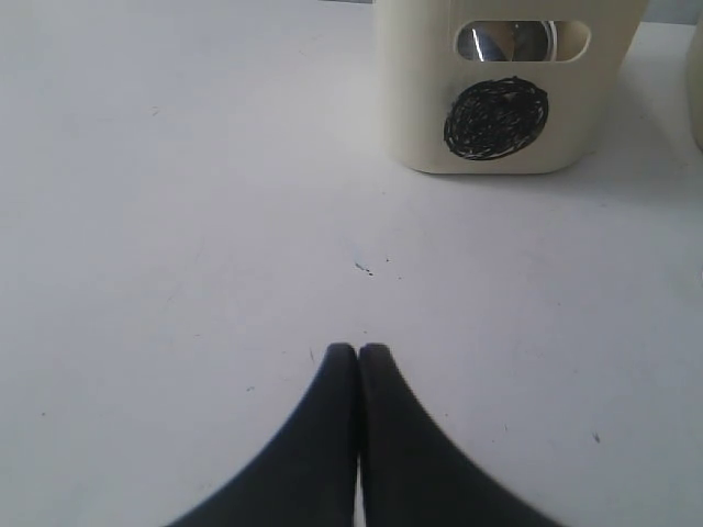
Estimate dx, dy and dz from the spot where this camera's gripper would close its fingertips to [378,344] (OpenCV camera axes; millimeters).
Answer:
(13, 22, 158)

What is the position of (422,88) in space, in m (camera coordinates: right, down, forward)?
(0.045, -0.094, 0.336)

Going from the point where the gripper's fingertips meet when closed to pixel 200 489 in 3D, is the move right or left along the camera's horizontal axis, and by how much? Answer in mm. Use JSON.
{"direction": "left", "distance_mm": 62}

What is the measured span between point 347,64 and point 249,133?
0.160 meters

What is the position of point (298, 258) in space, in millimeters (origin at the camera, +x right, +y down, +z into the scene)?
(-31, 12, 327)

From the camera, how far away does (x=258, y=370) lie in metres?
0.265

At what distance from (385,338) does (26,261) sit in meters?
0.214

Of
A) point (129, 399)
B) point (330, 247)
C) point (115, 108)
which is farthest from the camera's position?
point (115, 108)

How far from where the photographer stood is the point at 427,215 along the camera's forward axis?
0.362 meters

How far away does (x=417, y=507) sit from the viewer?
0.203ft

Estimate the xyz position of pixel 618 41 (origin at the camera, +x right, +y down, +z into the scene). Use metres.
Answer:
(0.157, -0.115, 0.318)

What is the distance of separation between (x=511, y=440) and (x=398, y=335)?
74 mm

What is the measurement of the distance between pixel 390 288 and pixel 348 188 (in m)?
0.101

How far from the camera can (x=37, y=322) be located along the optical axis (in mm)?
285

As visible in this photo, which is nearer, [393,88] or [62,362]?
[62,362]

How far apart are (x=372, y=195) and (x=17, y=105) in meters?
0.320

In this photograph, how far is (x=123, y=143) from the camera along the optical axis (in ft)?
1.383

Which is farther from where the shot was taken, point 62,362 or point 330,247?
point 330,247

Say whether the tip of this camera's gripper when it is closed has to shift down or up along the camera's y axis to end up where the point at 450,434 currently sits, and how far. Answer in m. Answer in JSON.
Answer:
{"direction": "down", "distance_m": 0.055}

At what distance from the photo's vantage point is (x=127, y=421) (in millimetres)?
244

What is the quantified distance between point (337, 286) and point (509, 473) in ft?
0.430

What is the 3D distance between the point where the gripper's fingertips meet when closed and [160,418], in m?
0.160

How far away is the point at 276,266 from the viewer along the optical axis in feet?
1.056

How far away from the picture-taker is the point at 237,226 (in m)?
0.348

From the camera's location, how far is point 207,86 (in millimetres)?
501

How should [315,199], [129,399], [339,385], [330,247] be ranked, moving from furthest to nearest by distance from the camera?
[315,199]
[330,247]
[129,399]
[339,385]
